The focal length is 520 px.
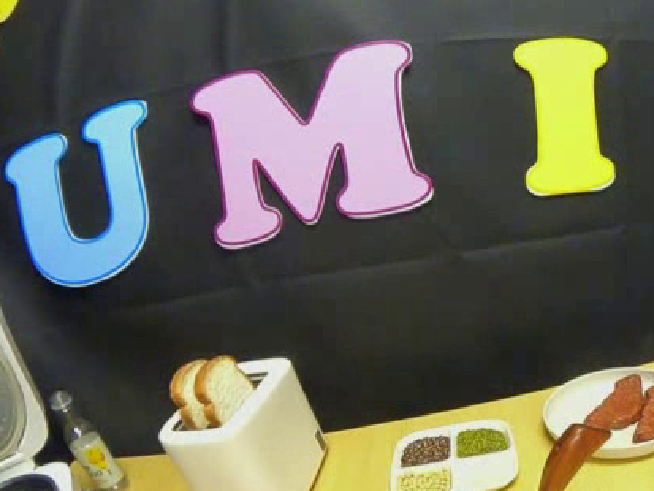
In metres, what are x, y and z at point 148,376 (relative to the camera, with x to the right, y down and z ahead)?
(-0.347, 0.238, 0.858)

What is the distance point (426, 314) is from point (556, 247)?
24.6 cm

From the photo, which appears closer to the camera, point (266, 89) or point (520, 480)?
point (520, 480)

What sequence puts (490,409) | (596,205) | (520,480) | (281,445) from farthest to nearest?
(596,205) > (490,409) > (281,445) > (520,480)

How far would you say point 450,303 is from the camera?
79.3 cm

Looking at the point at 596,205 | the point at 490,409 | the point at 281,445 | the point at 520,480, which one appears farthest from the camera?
the point at 596,205

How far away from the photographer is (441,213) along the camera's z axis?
30.69 inches

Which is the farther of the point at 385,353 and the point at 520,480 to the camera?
the point at 385,353

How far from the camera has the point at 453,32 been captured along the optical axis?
0.747 m

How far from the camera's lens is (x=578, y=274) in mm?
767

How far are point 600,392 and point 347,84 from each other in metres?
0.643

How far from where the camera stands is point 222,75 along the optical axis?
787mm

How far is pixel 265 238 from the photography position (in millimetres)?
810

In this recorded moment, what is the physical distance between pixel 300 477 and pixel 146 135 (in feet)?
2.066

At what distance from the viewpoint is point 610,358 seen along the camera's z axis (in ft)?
2.551

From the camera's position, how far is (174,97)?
0.798 meters

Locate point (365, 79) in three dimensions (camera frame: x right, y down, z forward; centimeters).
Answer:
(3.8, -29.0, 76.7)

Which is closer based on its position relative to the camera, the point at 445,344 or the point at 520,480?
the point at 520,480

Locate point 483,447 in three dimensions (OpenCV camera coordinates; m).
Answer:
(0.178, 0.282, 0.561)

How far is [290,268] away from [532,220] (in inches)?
15.62

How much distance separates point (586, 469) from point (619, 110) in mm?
654

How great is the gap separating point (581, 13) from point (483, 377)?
74.0 cm

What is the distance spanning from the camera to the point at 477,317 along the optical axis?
0.792 meters
